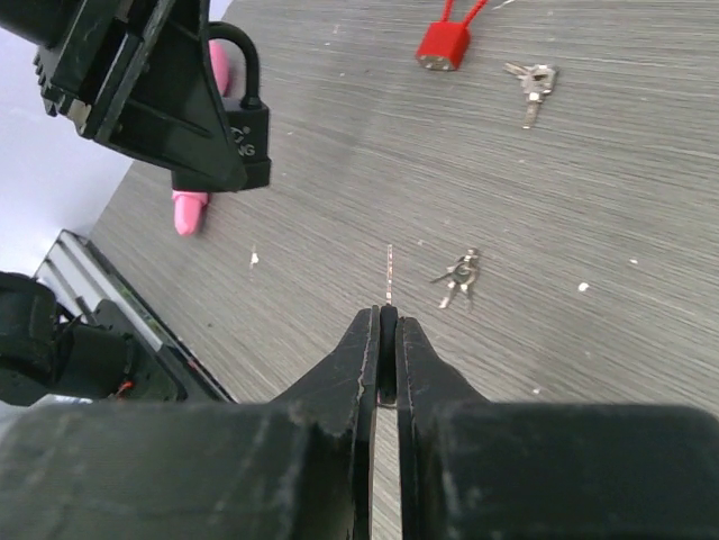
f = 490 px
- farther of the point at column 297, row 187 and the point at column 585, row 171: the point at column 297, row 187
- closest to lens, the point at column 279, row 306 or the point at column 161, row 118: the point at column 161, row 118
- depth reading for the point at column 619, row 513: 3 cm
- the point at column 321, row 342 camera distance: 36 cm
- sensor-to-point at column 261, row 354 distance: 39 cm
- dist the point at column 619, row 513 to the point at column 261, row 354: 38 cm
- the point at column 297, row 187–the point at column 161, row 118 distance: 20 cm
